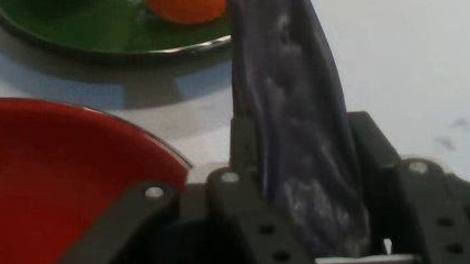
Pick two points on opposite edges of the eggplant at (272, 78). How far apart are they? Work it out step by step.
Actual size ≈ 2.8 cm
Endpoints: (233, 87), (335, 64)
Size in pixels = √((335 - 233)² + (87 - 64)²) = 105 px
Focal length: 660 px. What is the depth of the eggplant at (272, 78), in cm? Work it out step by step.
Depth = focal length · actual size / size in pixels = 660 · 2.8 / 105 = 17.6 cm
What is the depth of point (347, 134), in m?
0.167
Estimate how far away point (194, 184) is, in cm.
15.0
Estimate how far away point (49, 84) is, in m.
0.400
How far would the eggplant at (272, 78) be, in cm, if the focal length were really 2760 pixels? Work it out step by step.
Depth = focal length · actual size / size in pixels = 2760 · 2.8 / 105 = 73.6 cm
